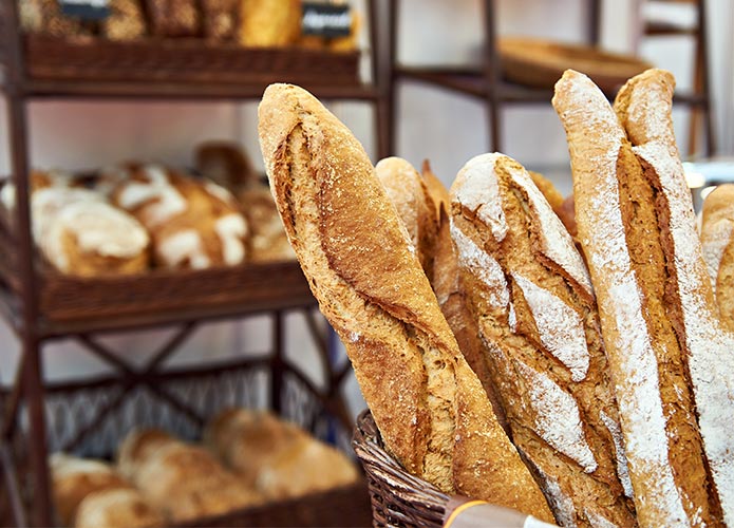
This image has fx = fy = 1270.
Could you tell me the width of the flour-dusted baguette at 386,306?
(A) 2.8 inches (B) 1.5 inches
(A)

Camera-to-flour-dusted baguette at 386,306 range?
(A) 77.3 inches (B) 23.7 inches (C) 52.1 inches (D) 35.2 inches
(D)

